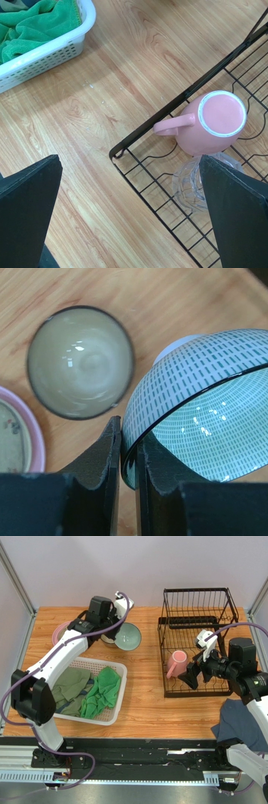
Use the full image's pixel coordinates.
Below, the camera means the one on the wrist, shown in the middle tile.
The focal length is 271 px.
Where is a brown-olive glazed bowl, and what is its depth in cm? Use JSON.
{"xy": [79, 362], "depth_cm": 36.2}
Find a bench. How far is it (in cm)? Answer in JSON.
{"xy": [17, 288], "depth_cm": 39.6}
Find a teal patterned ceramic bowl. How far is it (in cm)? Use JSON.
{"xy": [236, 400], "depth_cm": 17.0}
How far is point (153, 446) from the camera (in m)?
0.10
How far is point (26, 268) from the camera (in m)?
0.39
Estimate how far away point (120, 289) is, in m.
0.37
